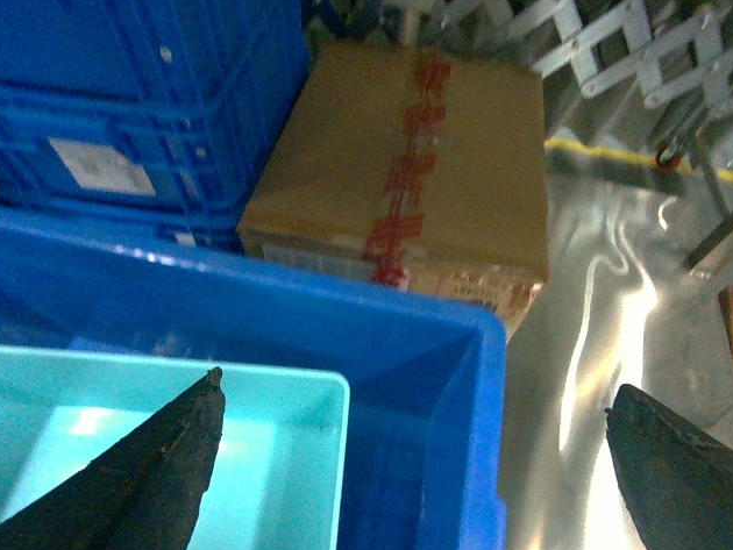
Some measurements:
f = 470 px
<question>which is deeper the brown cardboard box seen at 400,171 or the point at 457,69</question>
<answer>The point at 457,69</answer>
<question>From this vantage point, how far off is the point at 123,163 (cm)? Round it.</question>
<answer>51 centimeters</answer>
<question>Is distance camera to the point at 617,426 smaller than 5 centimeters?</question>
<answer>Nope</answer>
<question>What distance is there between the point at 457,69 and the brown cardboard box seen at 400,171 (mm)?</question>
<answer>285 millimeters</answer>
